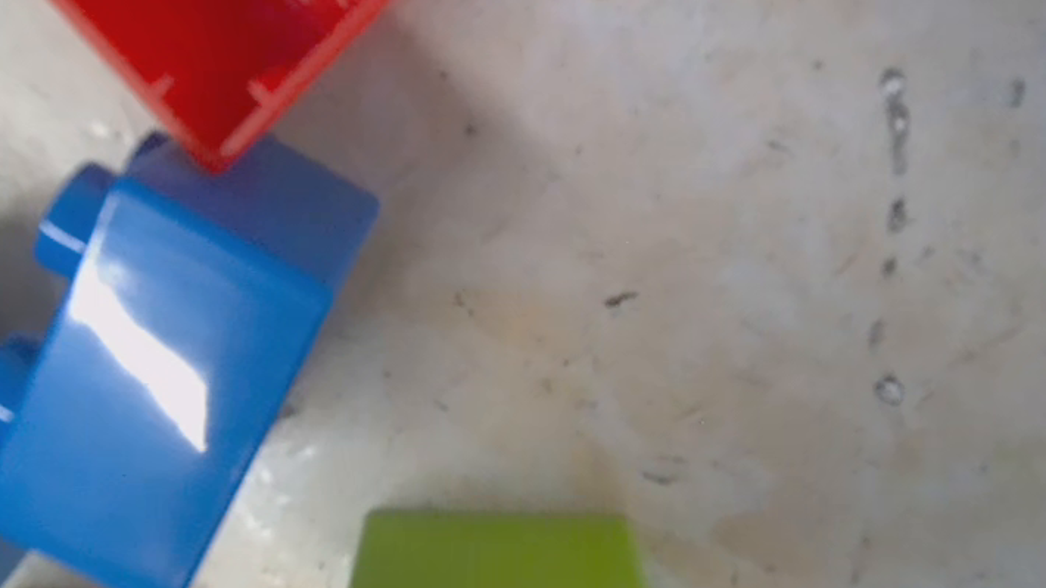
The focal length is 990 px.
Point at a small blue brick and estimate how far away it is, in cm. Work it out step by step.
Pixel: (124, 407)
Endpoints: (63, 301), (281, 410)
Size in the image = sqrt((281 - 63)^2 + (410 - 301)^2) = 244 px
Actual size: about 1.7 cm
Depth = focal length * actual size / size in the image = 990 * 1.7 / 244 = 6.9 cm
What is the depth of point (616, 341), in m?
0.105
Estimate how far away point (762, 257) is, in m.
0.102
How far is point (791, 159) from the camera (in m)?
0.100
